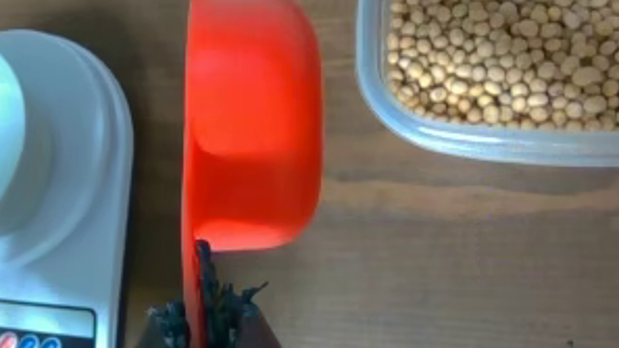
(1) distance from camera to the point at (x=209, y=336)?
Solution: 8.8cm
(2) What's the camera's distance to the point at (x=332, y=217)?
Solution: 35.9cm
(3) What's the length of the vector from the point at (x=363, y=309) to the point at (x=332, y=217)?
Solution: 4.7cm
